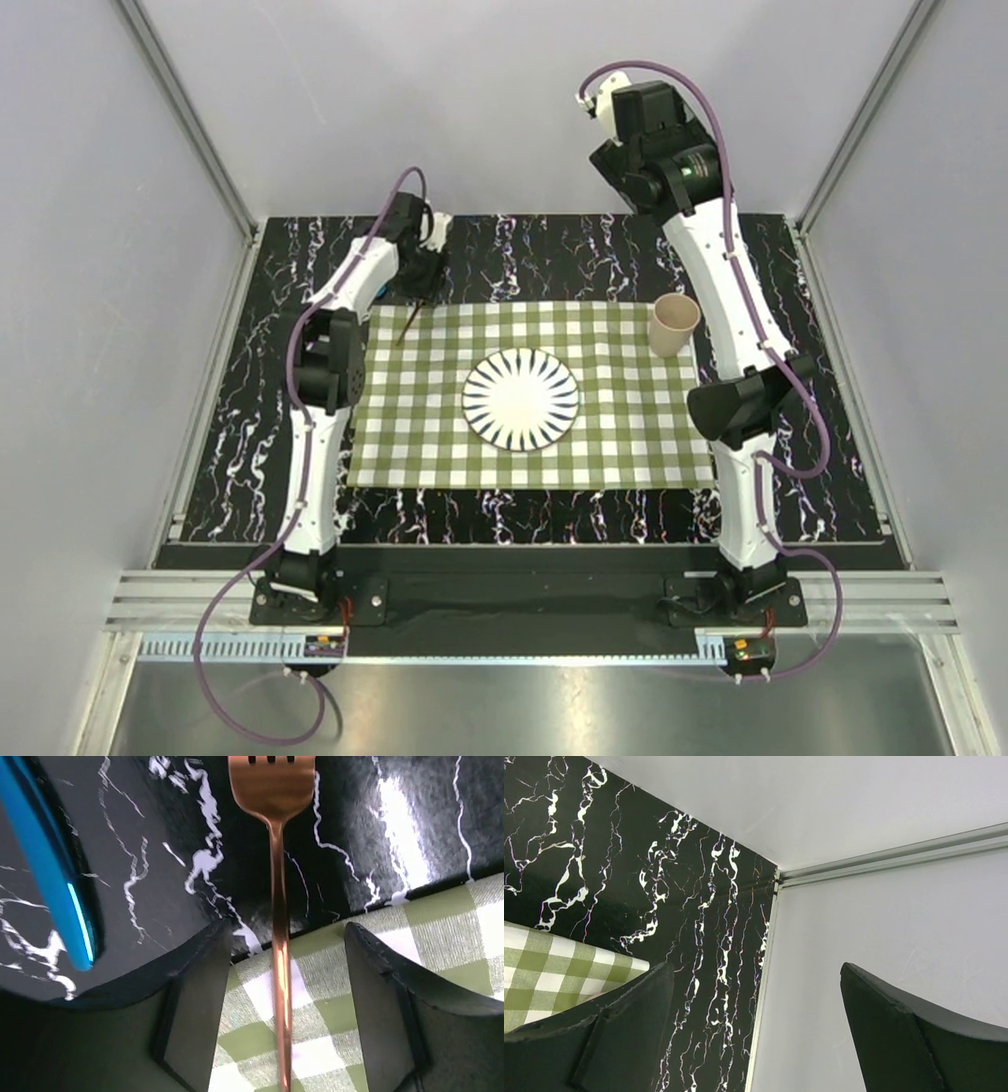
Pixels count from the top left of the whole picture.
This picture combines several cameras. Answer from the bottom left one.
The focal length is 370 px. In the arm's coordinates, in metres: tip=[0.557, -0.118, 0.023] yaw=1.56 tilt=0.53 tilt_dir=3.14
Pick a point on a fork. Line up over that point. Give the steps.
Fork: at (273, 776)
Where the gripper would land: (287, 928)
Error right in the image: about -0.006 m
Error up in the image: about 0.060 m
Image right, in the arm's axes = (cos(yaw), sin(yaw)) = (cos(1.56), sin(1.56)) = (0.011, 1.000)
Image up, in the arm's axes = (-sin(yaw), cos(yaw)) = (-1.000, 0.011)
Move = error right * image right + error up * image up = -0.006 * (0.011, 1.000) + 0.060 * (-1.000, 0.011) = (-0.060, -0.005) m
Goal = tip + move = (0.557, -0.118) + (-0.060, -0.005) = (0.497, -0.123) m
Distance to move = sqrt((-0.060)^2 + (-0.005)^2) = 0.060 m
Lined up before moving (within 0.02 m)? 0.060 >= 0.02, so no
